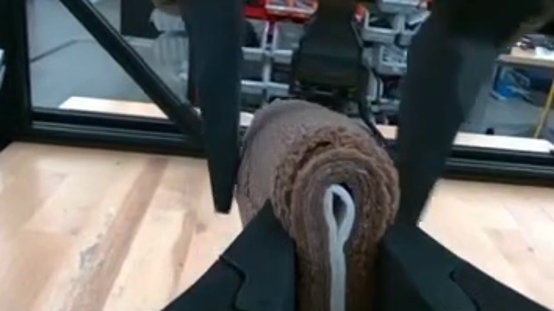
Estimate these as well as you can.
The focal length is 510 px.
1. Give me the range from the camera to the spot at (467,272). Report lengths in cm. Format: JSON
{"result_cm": 7}
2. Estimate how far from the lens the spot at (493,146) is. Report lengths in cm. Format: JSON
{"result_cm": 72}
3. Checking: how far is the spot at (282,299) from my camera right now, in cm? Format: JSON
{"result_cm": 7}
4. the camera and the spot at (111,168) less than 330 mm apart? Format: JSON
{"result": false}
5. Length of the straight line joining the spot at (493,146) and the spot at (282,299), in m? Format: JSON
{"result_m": 0.72}
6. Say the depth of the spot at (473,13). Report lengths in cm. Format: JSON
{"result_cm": 15}
